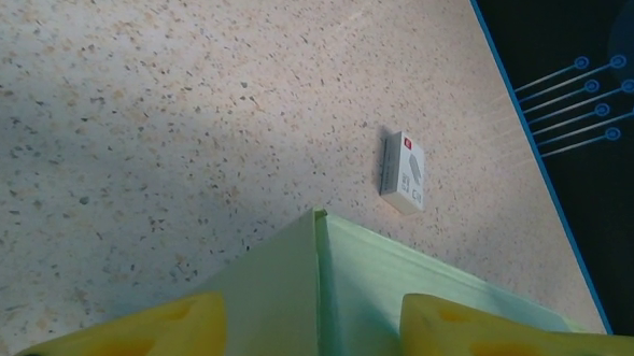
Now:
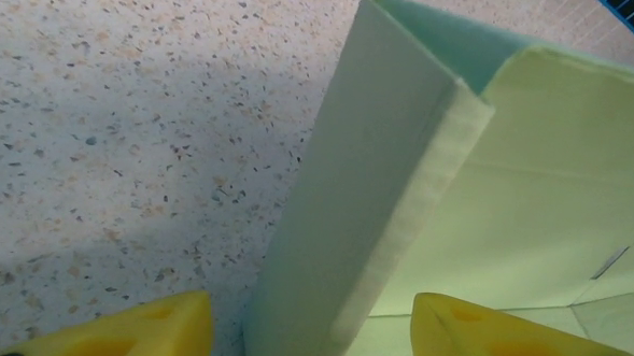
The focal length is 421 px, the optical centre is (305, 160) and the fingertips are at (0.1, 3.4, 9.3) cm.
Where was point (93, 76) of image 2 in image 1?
[100, 135]
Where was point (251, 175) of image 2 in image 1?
[206, 257]
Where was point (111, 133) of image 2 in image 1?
[102, 196]
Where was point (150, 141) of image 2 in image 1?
[133, 209]
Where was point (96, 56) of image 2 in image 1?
[108, 114]
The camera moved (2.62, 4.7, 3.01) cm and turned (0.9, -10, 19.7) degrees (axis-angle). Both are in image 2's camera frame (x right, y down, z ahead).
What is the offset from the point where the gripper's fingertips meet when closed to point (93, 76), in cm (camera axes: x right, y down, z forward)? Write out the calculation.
In image 1: (100, 135)
Lens distortion: small
Corrected for the turn = (100, 135) rotated by (-0.9, 10, -19.7) degrees = (188, 197)
Parallax in y = 197 - 76 = 121 px
Pixels from centre = 197 - 160 = 37 px
Depth = (focal length * move down - pixels from centre * move ahead) / parallax = (421 * 4.7 - 37 * 3.01) / 121 = (1978.7 - 111.37) / 121 = 1867.33 / 121 = 15.4 cm
Right of the camera = (x - centre x) * depth / focal length = (93 - 305) * 15.4 / 421 = -7.8 cm
Down from the camera = (y - centre y) * depth / focal length = (76 - 160) * 15.4 / 421 = -3.1 cm
Offset = (right, down, depth) - fingertips = (-7.8, -3.1, 15.4) - (0.1, 3.4, 9.3) = (-7.9, -6.5, 6.1) cm
Would closing now pinch that exact spot? no
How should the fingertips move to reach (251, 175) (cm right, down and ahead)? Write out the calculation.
In image 1: (206, 257)
Lens distortion: small
Corrected for the turn = (206, 257) rotated by (-0.9, 10, -19.7) degrees = (318, 277)
Parallax in y = 277 - 175 = 102 px
Pixels from centre = 277 - 160 = 117 px
Depth = (focal length * move down - pixels from centre * move ahead) / parallax = (421 * 4.7 - 117 * 3.01) / 102 = (1978.7 - 352.17) / 102 = 1626.53 / 102 = 15.9 cm
Right of the camera = (x - centre x) * depth / focal length = (251 - 305) * 15.9 / 421 = -2.0 cm
Down from the camera = (y - centre y) * depth / focal length = (175 - 160) * 15.9 / 421 = 0.6 cm
Offset = (right, down, depth) - fingertips = (-2.0, 0.6, 15.9) - (0.1, 3.4, 9.3) = (-2.1, -2.8, 6.6) cm
Would closing now pinch that exact spot? no
